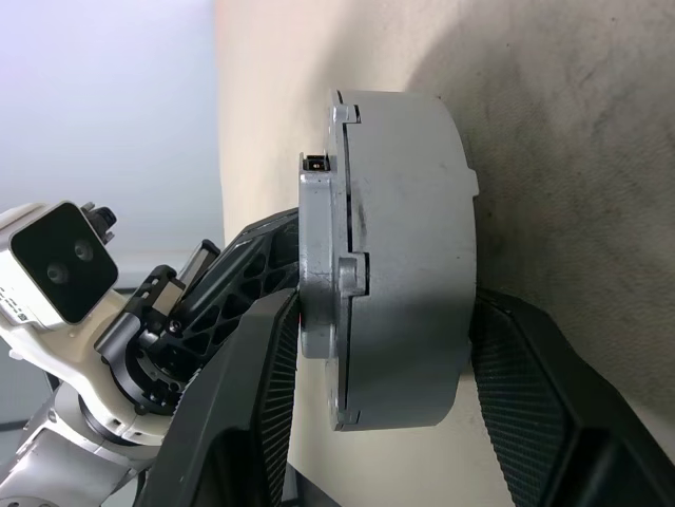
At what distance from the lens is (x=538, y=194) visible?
91 millimetres

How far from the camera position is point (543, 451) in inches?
2.55

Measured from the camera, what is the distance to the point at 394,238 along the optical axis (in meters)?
0.079

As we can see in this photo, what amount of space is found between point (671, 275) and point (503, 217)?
3.8 centimetres

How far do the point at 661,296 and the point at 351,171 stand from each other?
59 mm

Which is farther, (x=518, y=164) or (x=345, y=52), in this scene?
(x=345, y=52)

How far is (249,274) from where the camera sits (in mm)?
132

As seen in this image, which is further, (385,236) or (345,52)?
(345,52)

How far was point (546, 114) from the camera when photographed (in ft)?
0.288

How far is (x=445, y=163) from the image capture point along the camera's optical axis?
0.084 m

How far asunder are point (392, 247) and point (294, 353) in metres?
0.029

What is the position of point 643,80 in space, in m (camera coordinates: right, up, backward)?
(0.053, 0.029, -0.069)

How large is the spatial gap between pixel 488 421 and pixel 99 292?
14.6 centimetres

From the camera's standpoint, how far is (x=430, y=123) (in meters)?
0.090

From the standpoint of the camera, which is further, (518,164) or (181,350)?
(181,350)

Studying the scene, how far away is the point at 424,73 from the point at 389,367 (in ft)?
0.313

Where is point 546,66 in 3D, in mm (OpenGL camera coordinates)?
(45, 40, -87)

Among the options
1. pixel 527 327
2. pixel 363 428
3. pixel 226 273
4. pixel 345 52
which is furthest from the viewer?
pixel 345 52

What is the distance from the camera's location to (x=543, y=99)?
0.088 m

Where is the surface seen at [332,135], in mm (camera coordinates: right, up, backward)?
(0, 27, -94)

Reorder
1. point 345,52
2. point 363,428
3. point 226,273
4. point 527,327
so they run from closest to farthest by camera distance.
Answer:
point 527,327, point 363,428, point 226,273, point 345,52

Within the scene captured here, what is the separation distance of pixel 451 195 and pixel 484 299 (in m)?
0.021

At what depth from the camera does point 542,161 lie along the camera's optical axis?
9.0 centimetres
